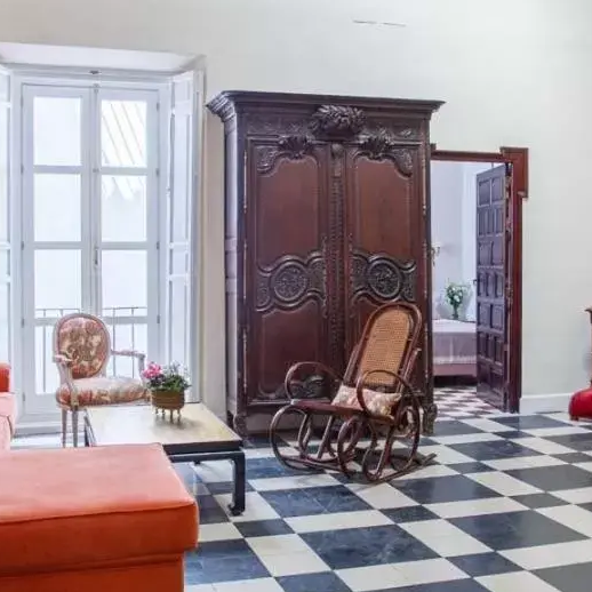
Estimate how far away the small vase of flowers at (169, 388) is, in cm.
506.6
